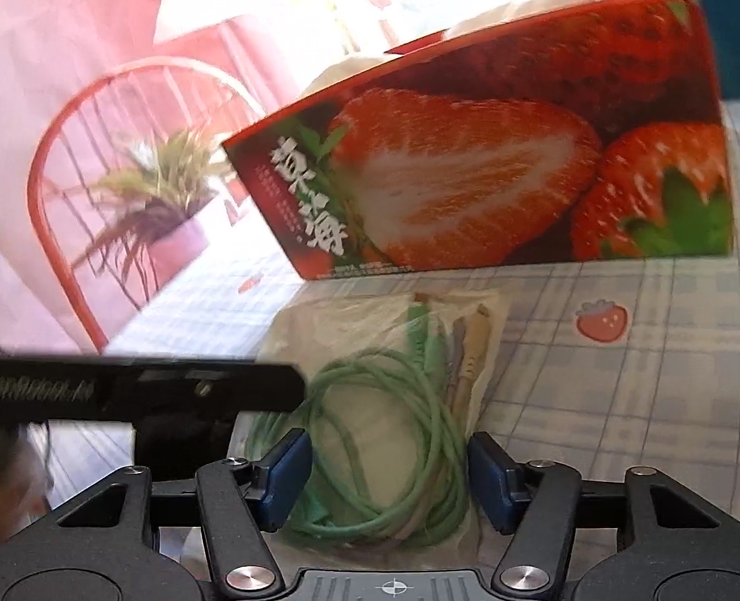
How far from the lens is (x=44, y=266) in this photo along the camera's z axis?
1.598 feet

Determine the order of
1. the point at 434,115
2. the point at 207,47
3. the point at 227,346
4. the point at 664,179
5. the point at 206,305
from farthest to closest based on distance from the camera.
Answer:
1. the point at 207,47
2. the point at 206,305
3. the point at 227,346
4. the point at 434,115
5. the point at 664,179

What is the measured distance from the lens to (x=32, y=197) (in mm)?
468

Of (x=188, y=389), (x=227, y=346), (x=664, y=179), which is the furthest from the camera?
(x=227, y=346)

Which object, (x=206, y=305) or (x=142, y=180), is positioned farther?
(x=142, y=180)

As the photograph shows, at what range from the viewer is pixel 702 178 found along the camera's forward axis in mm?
165

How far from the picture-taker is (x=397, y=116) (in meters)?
0.230

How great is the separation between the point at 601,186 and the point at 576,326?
6.8cm

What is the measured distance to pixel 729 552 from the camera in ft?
0.152

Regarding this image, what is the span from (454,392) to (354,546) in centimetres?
6.3

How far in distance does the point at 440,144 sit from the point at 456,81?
3.6 cm

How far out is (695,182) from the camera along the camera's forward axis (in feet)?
0.551

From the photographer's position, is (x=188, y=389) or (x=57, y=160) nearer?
(x=188, y=389)

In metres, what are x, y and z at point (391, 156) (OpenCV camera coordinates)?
(0.011, -0.079, 0.249)

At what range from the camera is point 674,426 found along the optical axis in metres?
0.134

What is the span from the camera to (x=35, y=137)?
18.18 inches

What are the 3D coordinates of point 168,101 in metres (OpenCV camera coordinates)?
(-0.298, -0.297, 0.599)

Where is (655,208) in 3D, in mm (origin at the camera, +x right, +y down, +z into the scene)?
(134, -46, 188)

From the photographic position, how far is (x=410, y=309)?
195mm

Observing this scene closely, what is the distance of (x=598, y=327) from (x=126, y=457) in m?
0.311

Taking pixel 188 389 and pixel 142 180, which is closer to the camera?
pixel 188 389

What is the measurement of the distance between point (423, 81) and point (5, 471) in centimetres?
24.3

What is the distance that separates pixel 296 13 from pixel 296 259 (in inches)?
25.63
